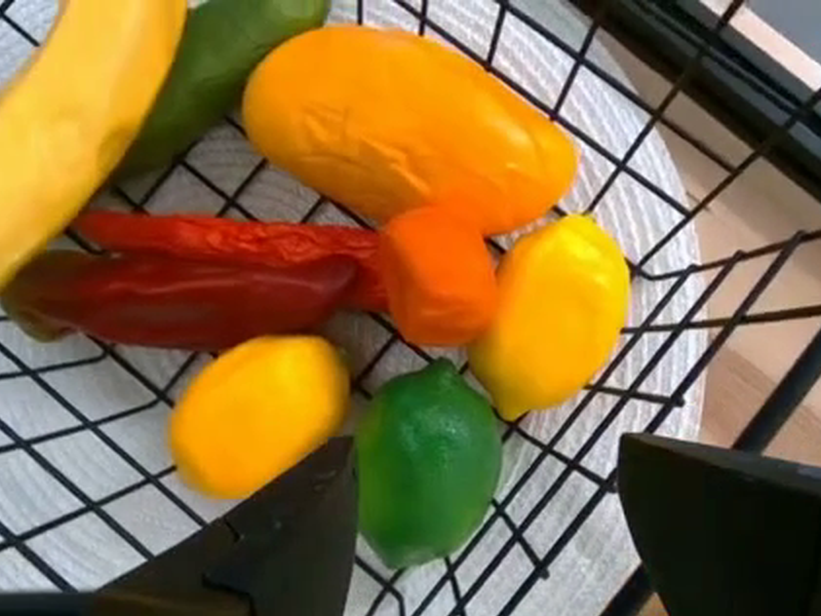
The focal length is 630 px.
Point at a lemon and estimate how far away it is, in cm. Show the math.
Location: (554, 310)
Edges: (514, 420), (592, 218)
Span in pixels = √((592 − 514)² + (420 − 218)²) = 217 px
True span ≈ 7.3 cm
Distance = focal length × true span ÷ span in pixels = 630 × 7.3 ÷ 217 = 21.2 cm
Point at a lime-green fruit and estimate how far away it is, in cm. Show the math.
Location: (426, 459)
Edges: (425, 368), (436, 558)
Span in pixels = √((436 − 425)² + (558 − 368)²) = 190 px
True span ≈ 6.2 cm
Distance = focal length × true span ÷ span in pixels = 630 × 6.2 ÷ 190 = 20.6 cm
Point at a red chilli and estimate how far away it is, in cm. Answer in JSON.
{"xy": [188, 293], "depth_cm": 21.2}
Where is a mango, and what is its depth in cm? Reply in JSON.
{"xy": [404, 127], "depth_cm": 19.8}
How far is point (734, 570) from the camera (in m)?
0.073
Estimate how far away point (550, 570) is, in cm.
23.8
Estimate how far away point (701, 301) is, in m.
0.220
